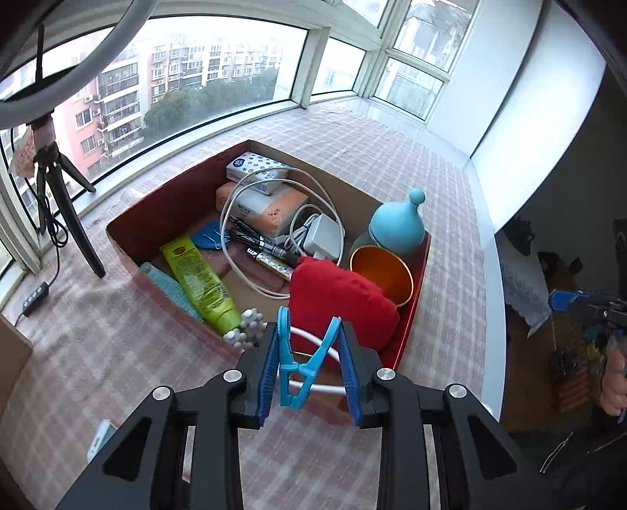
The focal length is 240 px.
- nearer item, the spot at pixel column 464, row 283 vs the red cardboard box near column 404, row 321: The red cardboard box near column 404, row 321
- range delta the spot at pixel column 256, row 121 minus the spot at pixel column 154, row 229: 34.3 cm
- farther from camera (the spot at pixel column 264, row 256 vs the blue clothes peg near column 305, row 368): The spot at pixel column 264, row 256
- estimated depth of the spot at pixel column 281, row 345: 11.0 cm
- the spot at pixel column 319, row 266 camera depth: 19.7 cm
- the spot at pixel column 130, row 376 distance from lens: 18.3 cm
- real distance the spot at pixel column 464, row 283 to the red cardboard box near column 404, row 321: 27.6 cm
